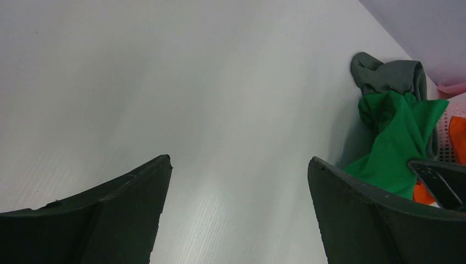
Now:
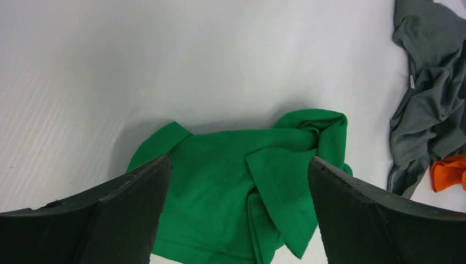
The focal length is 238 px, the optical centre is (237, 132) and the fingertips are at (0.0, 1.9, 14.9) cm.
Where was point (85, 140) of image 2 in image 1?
[97, 169]
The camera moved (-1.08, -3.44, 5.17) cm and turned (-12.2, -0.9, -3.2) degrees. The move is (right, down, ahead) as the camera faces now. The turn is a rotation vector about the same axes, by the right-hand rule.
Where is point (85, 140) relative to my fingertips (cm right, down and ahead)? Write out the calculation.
In image 1: (97, 169)
Lens distortion: small
Corrected for the turn = (97, 169) rotated by (12.2, 0.9, 3.2) degrees = (103, 110)
Parallax in y = 110 - 140 = -30 px
Pixels from centre = 110 - 132 = -22 px
Depth = (focal length * move down - pixels from centre * move ahead) / parallax = (238 * (-3.44) - (-22) * 5.17) / (-30) = (-818.72 - (-113.74)) / (-30) = -704.98 / (-30) = 23.5 cm
Right of the camera = (x - centre x) * depth / focal length = (85 - 237) * 23.5 / 238 = -15.0 cm
Down from the camera = (y - centre y) * depth / focal length = (140 - 132) * 23.5 / 238 = 0.8 cm
Offset = (right, down, depth) - fingertips = (-15.0, 0.8, 23.5) - (0.0, 1.9, 14.9) = (-15.0, -1.1, 8.6) cm
Between the fingers? no
